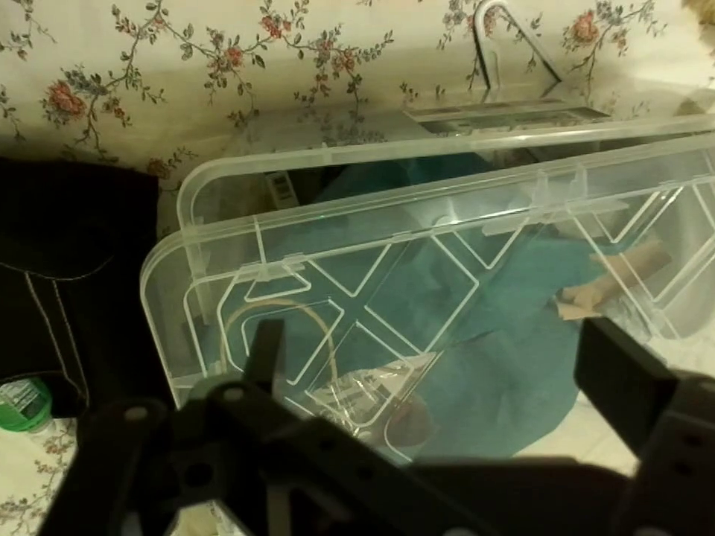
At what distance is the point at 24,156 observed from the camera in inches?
22.11

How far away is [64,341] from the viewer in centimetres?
54.2

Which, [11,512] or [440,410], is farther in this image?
[11,512]

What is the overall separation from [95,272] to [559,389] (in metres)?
0.41

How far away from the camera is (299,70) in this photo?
0.58 meters

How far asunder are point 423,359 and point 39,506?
2.192 feet

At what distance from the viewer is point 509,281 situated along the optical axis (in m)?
0.39

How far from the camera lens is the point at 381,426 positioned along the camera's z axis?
0.41 meters

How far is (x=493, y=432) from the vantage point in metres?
0.45

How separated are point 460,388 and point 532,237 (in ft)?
0.42

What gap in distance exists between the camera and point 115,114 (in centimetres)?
56.3

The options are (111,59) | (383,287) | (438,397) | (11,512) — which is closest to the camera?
(383,287)

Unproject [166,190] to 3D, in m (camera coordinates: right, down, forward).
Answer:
(-0.216, -0.087, 0.610)

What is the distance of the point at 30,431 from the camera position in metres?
0.65

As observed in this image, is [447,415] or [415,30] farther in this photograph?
[415,30]

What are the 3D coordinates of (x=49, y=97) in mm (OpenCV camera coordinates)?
(-312, -173, 542)

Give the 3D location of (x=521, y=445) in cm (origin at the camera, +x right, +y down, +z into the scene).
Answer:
(13.8, 15.0, 46.6)

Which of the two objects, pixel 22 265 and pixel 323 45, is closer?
pixel 22 265

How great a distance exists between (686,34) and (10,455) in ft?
3.22

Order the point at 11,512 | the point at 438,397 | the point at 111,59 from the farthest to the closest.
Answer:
the point at 11,512, the point at 111,59, the point at 438,397

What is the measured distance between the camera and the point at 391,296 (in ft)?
1.18

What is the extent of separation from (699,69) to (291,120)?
1.598ft

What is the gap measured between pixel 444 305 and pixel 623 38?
450mm
